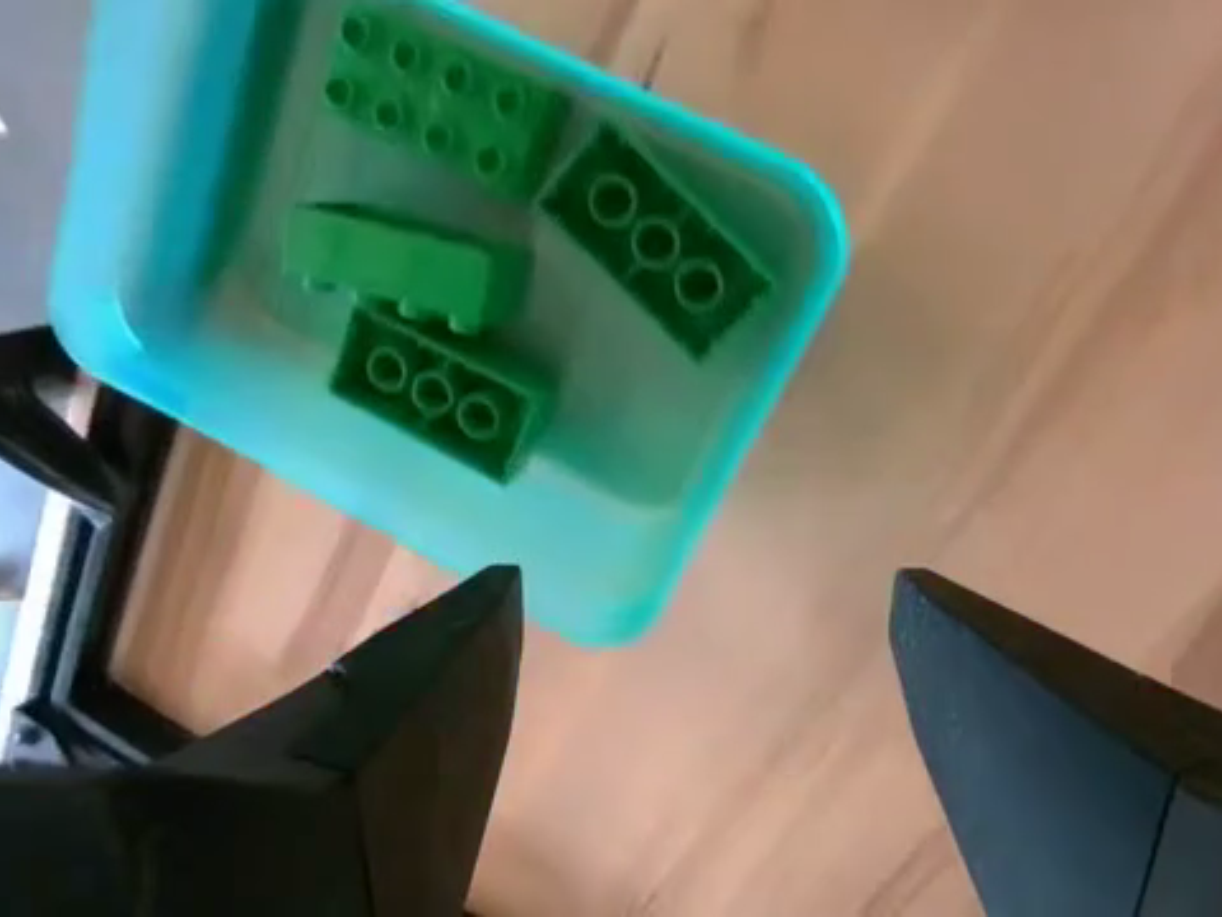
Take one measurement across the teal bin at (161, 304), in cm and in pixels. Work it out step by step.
True size ≈ 19.6 cm
Edges: (84, 75), (753, 438)
Size in the image = sqrt((753 - 84)^2 + (438 - 75)^2) = 761 px
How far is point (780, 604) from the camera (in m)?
0.267
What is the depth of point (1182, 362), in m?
0.219
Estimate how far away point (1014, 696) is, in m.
0.078
